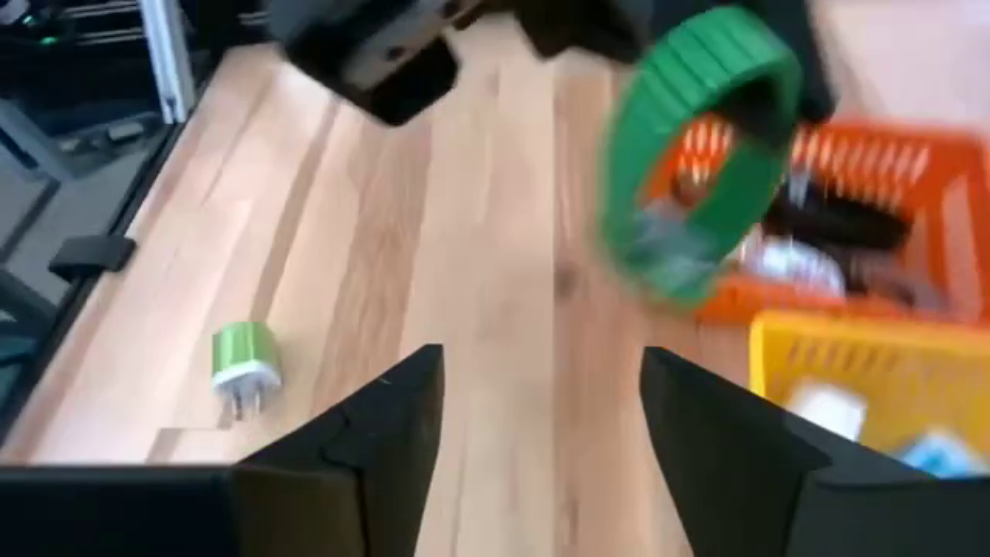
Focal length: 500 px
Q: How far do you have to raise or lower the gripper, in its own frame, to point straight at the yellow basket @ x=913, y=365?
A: 4.8 centimetres down.
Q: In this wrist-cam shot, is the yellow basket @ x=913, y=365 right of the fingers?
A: Yep
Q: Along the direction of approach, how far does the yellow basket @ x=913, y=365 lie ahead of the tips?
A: 8.2 centimetres forward.
